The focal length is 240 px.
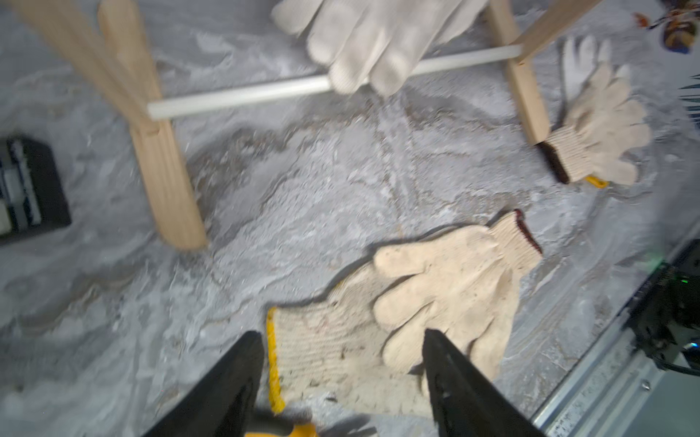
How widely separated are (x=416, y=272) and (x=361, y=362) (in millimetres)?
94

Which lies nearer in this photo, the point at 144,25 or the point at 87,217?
the point at 87,217

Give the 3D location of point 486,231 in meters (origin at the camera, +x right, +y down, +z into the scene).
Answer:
(0.162, 0.027, 0.280)

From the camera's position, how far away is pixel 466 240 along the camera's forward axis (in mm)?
266

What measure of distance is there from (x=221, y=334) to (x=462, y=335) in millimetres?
229

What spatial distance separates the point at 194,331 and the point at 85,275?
9.2 cm

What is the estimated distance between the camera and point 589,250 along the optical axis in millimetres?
321

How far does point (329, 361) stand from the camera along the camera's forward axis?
21.7 centimetres

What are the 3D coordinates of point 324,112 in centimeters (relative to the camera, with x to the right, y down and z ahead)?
(-2.2, -9.3, 25.7)

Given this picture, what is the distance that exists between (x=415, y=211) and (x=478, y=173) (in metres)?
0.098

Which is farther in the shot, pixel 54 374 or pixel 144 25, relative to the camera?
pixel 144 25

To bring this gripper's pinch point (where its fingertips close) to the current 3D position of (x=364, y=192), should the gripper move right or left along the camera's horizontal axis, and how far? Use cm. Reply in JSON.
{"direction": "right", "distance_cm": 2.0}

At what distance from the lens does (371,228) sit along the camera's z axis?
254 millimetres

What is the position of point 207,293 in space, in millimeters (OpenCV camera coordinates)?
(-118, 70, 210)

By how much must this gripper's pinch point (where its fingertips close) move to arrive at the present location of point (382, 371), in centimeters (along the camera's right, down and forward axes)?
(3.6, 9.5, 13.5)

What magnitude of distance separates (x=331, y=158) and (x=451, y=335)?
0.679ft

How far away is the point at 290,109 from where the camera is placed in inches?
9.78

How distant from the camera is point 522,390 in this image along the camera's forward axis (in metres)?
0.270

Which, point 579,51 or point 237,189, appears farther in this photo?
point 579,51

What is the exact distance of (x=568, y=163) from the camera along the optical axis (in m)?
0.316

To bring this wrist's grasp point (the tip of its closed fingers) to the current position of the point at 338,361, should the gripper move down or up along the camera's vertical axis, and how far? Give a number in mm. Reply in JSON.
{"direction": "down", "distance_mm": 80}

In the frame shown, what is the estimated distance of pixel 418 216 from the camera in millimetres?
268

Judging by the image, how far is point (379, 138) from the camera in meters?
0.268

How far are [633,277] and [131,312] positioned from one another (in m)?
0.581

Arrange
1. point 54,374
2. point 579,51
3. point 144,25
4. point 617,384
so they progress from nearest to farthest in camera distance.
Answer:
point 54,374 < point 144,25 < point 617,384 < point 579,51

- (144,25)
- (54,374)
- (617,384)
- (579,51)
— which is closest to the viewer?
(54,374)

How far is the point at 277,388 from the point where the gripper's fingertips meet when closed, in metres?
0.155
